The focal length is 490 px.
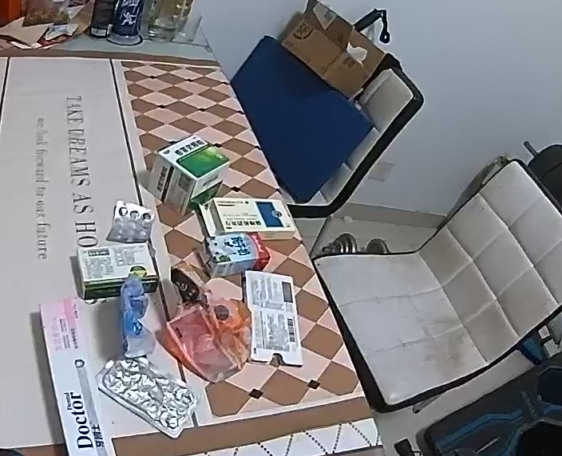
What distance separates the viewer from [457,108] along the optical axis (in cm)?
171.3

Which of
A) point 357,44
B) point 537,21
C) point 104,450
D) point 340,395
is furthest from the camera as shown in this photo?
point 537,21

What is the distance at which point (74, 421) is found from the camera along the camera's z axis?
15.96 inches

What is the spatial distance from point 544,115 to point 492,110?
288 mm

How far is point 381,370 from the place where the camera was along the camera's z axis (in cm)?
103.7

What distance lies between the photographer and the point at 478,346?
3.884ft

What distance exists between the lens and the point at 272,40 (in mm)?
1318

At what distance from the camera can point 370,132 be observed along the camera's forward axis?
1244 millimetres

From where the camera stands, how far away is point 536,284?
1.074m

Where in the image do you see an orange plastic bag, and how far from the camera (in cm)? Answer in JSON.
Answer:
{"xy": [211, 340], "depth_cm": 53.9}

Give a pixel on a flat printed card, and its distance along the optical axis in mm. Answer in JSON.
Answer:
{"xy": [275, 319], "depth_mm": 619}

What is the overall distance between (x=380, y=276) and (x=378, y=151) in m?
0.328

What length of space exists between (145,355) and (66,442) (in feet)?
0.492

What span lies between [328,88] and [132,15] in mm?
520

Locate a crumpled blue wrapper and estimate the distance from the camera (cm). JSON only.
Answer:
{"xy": [133, 311], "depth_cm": 48.7}

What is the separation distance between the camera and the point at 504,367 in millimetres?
1887

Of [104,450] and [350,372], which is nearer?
[104,450]

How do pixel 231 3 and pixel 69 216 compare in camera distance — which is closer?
pixel 69 216

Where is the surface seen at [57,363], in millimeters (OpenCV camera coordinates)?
(-226, 132, 441)

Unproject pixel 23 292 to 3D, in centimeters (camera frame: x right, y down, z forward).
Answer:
(-30.2, 6.8, 51.5)

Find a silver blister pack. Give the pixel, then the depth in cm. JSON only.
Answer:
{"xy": [149, 396], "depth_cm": 48.5}
